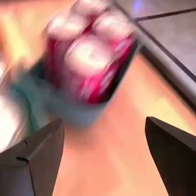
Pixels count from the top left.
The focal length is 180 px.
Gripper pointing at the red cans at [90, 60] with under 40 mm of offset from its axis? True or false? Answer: true
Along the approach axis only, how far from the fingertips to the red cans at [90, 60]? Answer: about 0.106 m
